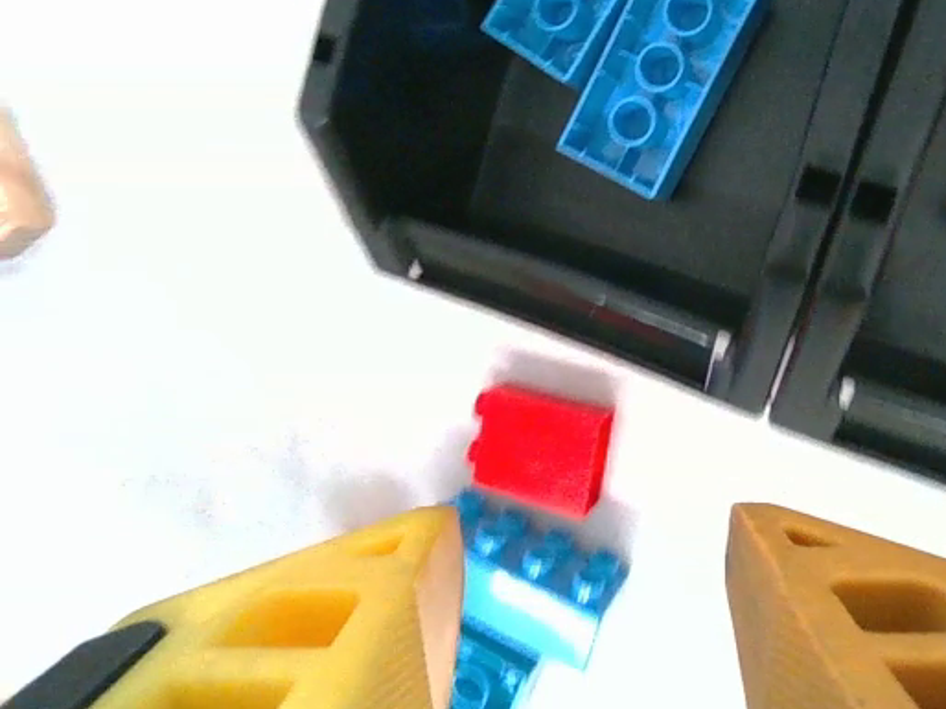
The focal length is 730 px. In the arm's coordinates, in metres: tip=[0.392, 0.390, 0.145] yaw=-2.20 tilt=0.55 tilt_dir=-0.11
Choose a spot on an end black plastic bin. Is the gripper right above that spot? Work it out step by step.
End black plastic bin: pixel (435, 127)
Spot straight below the gripper: (718, 395)
Gap right in the image ≈ -0.072 m
Gap up in the image ≈ 0.079 m
Image right, in the arm's axes = (cos(yaw), sin(yaw)) = (cos(-2.20), sin(-2.20)) = (-0.589, -0.808)
Image up, in the arm's axes = (-sin(yaw), cos(yaw)) = (0.808, -0.589)
Move = gap right × image right + gap up × image up = -0.072 × (-0.589, -0.808) + 0.079 × (0.808, -0.589) = (0.106, 0.012) m
Target = tip + move = (0.392, 0.390) + (0.106, 0.012) = (0.498, 0.402) m
Length of the move = √(0.106² + 0.012²) = 0.107 m
Lined up (within 0.02 m)? 0.107 ≥ 0.02, so no
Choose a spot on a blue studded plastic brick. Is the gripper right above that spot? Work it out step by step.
Blue studded plastic brick: pixel (696, 8)
Spot straight below the gripper: (718, 395)
Gap right in the image ≈ -0.001 m
Gap up in the image ≈ 0.108 m
Image right, in the arm's axes = (cos(yaw), sin(yaw)) = (cos(-2.20), sin(-2.20)) = (-0.589, -0.808)
Image up, in the arm's axes = (-sin(yaw), cos(yaw)) = (0.808, -0.589)
Move = gap right × image right + gap up × image up = -0.001 × (-0.589, -0.808) + 0.108 × (0.808, -0.589) = (0.088, -0.063) m
Target = tip + move = (0.392, 0.390) + (0.088, -0.063) = (0.480, 0.327) m
Length of the move = √(0.088² + (-0.063)²) = 0.108 m
Lined up (within 0.02 m)? 0.108 ≥ 0.02, so no
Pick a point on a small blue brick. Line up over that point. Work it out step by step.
Small blue brick: pixel (538, 593)
Spot straight below the gripper: (718, 395)
Gap right in the image ≈ -0.048 m
Gap up in the image ≈ -0.053 m
Image right, in the arm's axes = (cos(yaw), sin(yaw)) = (cos(-2.20), sin(-2.20)) = (-0.589, -0.808)
Image up, in the arm's axes = (-sin(yaw), cos(yaw)) = (0.808, -0.589)
Move = gap right × image right + gap up × image up = -0.048 × (-0.589, -0.808) + (-0.053) × (0.808, -0.589) = (-0.015, 0.070) m
Target = tip + move = (0.392, 0.390) + (-0.015, 0.070) = (0.377, 0.460) m
Length of the move = √((-0.015)² + 0.070²) = 0.072 m
Lined up before the move (within 0.02 m)? 0.072 ≥ 0.02, so no
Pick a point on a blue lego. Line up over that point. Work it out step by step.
Blue lego: pixel (492, 671)
Spot straight below the gripper: (718, 395)
Gap right in the image ≈ -0.069 m
Gap up in the image ≈ -0.085 m
Image right, in the arm's axes = (cos(yaw), sin(yaw)) = (cos(-2.20), sin(-2.20)) = (-0.589, -0.808)
Image up, in the arm's axes = (-sin(yaw), cos(yaw)) = (0.808, -0.589)
Move = gap right × image right + gap up × image up = -0.069 × (-0.589, -0.808) + (-0.085) × (0.808, -0.589) = (-0.028, 0.106) m
Target = tip + move = (0.392, 0.390) + (-0.028, 0.106) = (0.364, 0.496) m
Length of the move = √((-0.028)² + 0.106²) = 0.110 m
Lined up before the move (within 0.02 m)? 0.110 ≥ 0.02, so no
